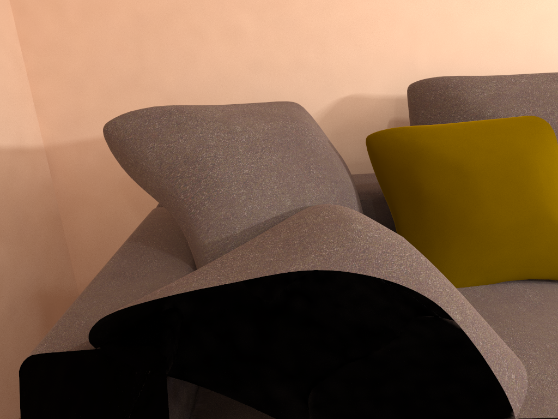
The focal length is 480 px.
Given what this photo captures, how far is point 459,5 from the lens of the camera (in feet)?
5.93

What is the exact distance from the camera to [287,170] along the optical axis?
126 centimetres

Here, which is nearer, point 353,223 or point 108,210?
point 353,223

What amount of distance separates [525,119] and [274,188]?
0.83 metres

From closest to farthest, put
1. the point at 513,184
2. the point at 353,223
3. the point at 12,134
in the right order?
the point at 353,223
the point at 513,184
the point at 12,134

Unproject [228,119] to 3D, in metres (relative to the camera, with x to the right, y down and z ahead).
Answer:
(-0.13, -0.24, 1.27)

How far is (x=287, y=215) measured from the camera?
120 cm

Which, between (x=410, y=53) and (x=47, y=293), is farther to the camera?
(x=47, y=293)

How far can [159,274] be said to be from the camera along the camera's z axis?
113 cm

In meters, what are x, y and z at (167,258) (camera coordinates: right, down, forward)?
(-0.28, 0.12, 1.21)

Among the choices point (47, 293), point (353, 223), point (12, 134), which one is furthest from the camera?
point (47, 293)

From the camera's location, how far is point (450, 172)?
1.33 m

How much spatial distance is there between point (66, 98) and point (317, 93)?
1030 millimetres

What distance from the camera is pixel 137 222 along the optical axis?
2163 mm

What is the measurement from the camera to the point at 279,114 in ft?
4.75

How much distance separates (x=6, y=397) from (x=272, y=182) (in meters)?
1.32

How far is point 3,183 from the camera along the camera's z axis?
5.82 ft

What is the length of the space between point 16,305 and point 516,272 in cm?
172

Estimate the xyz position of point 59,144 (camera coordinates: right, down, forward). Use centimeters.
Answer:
(-94, -27, 206)

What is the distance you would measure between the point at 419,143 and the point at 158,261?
0.78 m

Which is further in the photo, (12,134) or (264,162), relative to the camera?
(12,134)

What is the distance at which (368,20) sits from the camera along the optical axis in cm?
184

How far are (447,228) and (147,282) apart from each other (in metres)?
0.80
